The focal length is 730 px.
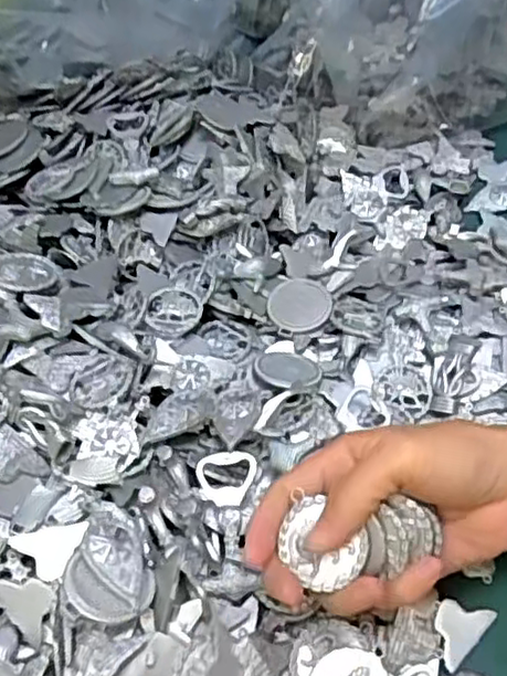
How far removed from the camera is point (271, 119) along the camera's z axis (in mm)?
547

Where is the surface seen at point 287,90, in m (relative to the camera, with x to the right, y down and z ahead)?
(0.028, -0.202, 0.585)

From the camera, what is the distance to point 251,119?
1.786 ft

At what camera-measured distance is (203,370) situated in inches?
16.24

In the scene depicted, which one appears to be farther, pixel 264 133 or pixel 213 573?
pixel 264 133

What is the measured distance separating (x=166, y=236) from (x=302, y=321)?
0.354ft

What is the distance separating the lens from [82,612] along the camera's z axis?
32.0 cm

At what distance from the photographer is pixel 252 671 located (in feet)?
1.083

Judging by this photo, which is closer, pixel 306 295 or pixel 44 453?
pixel 44 453

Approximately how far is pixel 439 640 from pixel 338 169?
0.331 m

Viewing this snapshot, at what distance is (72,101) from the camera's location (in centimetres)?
56.1

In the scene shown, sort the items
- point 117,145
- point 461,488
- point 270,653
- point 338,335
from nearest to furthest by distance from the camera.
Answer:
point 461,488
point 270,653
point 338,335
point 117,145

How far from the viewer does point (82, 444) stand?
0.377 meters

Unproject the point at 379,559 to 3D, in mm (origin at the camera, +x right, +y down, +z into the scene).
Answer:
(53, 93, 306)

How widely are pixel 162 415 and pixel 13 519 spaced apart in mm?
86

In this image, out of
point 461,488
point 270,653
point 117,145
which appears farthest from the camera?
point 117,145

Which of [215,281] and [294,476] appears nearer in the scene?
[294,476]

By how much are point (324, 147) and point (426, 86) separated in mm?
96

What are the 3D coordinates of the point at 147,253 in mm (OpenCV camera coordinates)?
(-69, -55, 476)

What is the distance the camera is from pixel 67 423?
38.3 cm

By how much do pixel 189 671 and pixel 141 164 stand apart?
0.329 metres

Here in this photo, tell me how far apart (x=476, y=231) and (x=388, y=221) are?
0.207 ft

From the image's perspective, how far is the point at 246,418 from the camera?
1.266ft
